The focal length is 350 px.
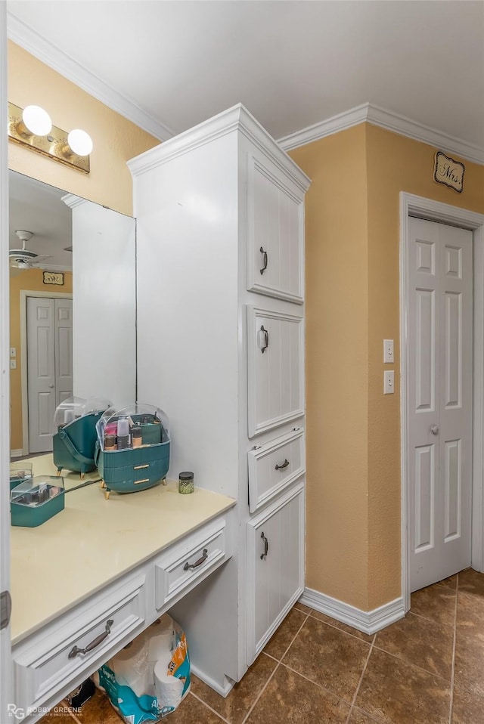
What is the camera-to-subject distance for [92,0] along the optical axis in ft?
3.87

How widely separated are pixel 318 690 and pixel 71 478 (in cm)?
130

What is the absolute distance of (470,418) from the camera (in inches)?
85.4

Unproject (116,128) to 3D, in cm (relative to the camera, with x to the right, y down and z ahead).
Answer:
(-58, -108, 161)

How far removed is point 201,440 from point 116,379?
0.50 meters

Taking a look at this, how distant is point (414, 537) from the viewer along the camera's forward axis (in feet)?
6.34

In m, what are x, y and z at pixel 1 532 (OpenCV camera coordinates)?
(-0.38, 0.27, 0.55)

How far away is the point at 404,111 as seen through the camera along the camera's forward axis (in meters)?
1.72

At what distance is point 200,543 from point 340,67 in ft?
6.39

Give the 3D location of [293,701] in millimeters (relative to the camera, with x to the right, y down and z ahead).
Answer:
(194, 1294, 1325)

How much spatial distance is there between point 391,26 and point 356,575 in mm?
2336

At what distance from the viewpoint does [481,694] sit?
136 centimetres

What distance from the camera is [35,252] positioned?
132 cm

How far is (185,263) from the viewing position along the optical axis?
1.46 m

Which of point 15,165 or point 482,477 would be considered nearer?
point 15,165

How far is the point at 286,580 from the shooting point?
5.52ft

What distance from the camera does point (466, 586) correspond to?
202cm

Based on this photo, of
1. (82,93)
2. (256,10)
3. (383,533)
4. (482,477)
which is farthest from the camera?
(482,477)

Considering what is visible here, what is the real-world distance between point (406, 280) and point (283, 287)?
0.69 metres

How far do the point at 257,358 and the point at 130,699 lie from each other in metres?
1.29

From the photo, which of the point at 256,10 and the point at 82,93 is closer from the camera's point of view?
the point at 256,10

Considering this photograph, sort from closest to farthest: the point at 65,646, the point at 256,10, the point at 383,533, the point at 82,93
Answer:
1. the point at 65,646
2. the point at 256,10
3. the point at 82,93
4. the point at 383,533

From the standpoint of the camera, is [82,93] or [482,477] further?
[482,477]
